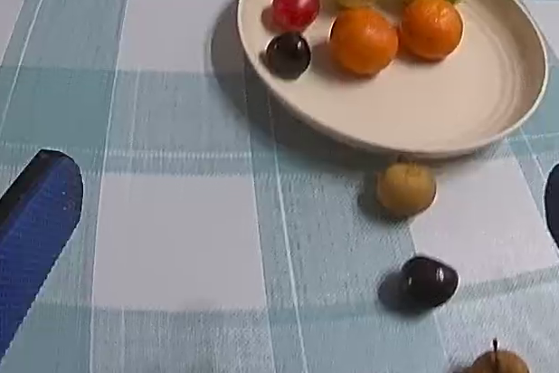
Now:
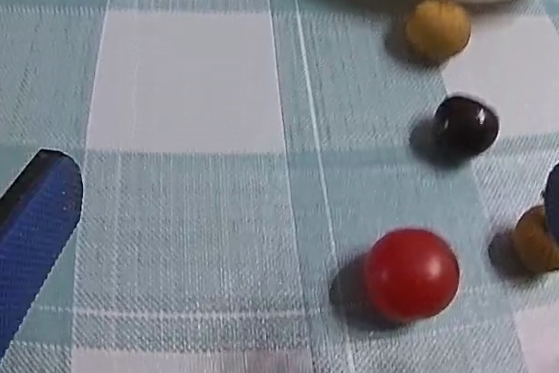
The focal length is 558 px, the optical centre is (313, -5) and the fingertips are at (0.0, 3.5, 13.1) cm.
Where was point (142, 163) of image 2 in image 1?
[142, 319]
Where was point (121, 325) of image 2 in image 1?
out of view
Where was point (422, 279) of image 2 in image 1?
out of view
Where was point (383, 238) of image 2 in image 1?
out of view
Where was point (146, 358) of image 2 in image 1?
out of view
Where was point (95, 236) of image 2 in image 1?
out of view
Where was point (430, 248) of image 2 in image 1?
out of view
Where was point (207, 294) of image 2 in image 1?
out of view
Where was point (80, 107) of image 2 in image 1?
[84, 267]
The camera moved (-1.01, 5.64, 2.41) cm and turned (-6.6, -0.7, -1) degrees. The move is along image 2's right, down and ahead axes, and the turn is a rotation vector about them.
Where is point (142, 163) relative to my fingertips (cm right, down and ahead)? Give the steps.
In image 1: (142, 319)
Lens distortion: too large to triangulate
Depth ≈ 21.6 cm
Right of the camera ≈ -7.1 cm
Down from the camera ≈ 7.0 cm
From the fingertips = (right, down, depth) - fingertips = (-7.1, 7.0, 21.6) - (0.0, 3.5, 13.1) = (-7.1, 3.5, 8.5) cm
Would closing now pinch that exact spot? no
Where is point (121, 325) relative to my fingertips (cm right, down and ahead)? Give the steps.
In image 1: out of view, so can't triangulate
Depth ≈ 16.5 cm
Right of the camera ≈ -6.8 cm
Down from the camera ≈ 11.8 cm
From the fingertips = (right, down, depth) - fingertips = (-6.8, 11.8, 16.5) - (0.0, 3.5, 13.1) = (-6.8, 8.3, 3.4) cm
Would closing now pinch that exact spot? no
